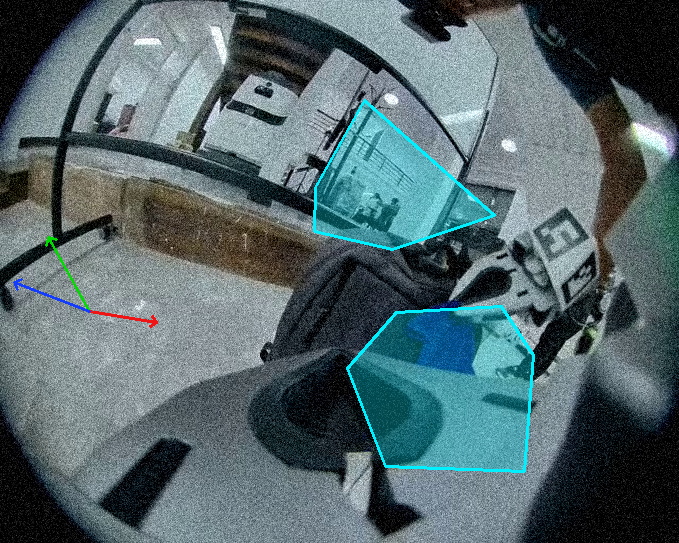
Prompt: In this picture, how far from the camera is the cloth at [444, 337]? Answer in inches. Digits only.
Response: 7

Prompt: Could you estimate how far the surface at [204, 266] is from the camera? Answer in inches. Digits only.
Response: 23

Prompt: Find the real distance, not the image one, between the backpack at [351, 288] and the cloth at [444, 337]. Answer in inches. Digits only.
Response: 5

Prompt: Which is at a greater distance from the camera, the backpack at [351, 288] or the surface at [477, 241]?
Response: surface at [477, 241]

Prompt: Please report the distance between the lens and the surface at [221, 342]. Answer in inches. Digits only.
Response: 14

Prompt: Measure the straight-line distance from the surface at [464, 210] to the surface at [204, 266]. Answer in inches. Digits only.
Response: 268

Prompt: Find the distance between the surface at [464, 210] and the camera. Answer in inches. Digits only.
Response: 182

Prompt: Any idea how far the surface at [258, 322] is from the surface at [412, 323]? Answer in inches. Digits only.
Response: 19

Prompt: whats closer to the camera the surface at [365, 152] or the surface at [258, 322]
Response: surface at [258, 322]

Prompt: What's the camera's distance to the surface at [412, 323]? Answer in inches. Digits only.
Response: 7

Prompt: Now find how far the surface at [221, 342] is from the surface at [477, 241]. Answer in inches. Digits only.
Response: 61

